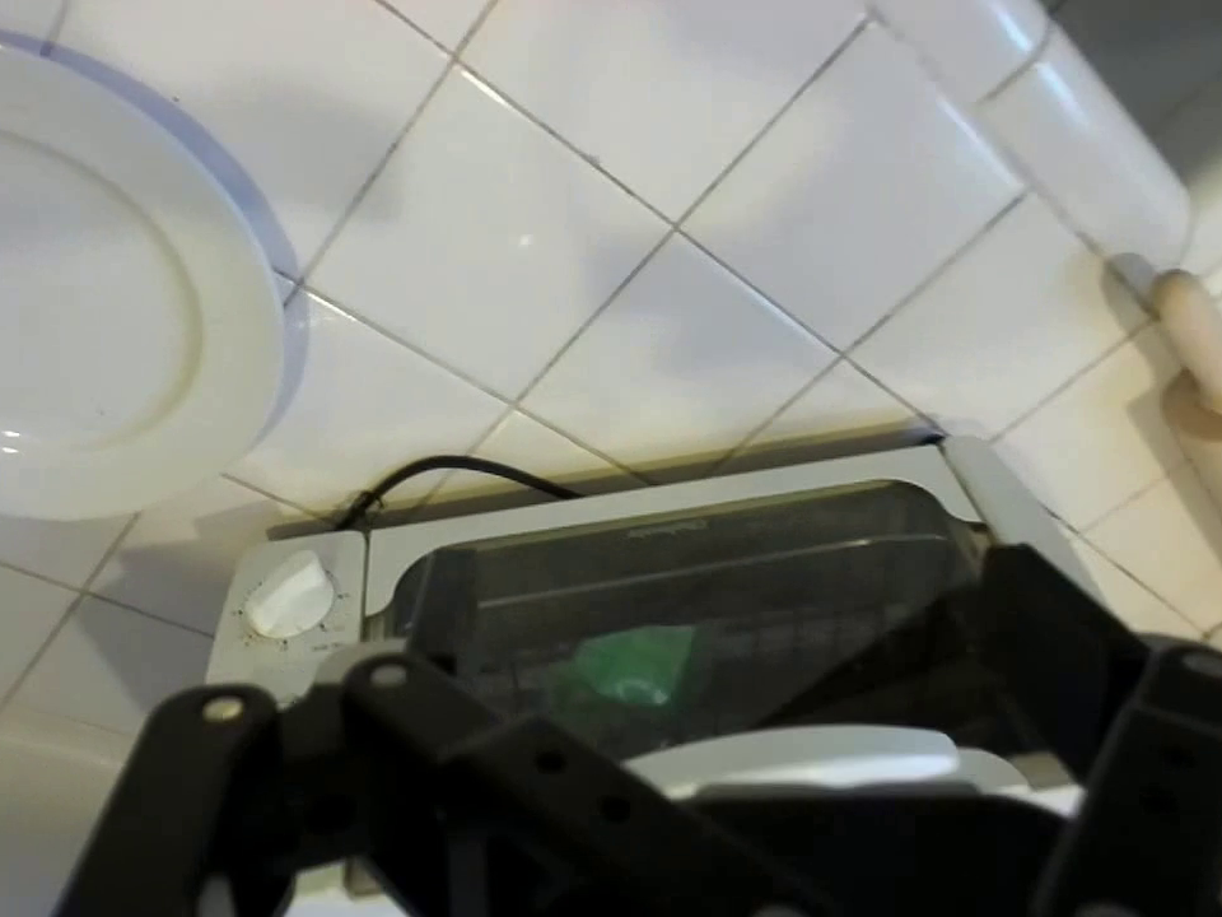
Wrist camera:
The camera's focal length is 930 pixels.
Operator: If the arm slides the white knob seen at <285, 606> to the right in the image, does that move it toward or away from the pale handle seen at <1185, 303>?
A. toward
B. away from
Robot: A.
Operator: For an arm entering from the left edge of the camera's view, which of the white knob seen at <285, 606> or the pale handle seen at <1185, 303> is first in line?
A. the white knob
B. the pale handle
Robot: A.
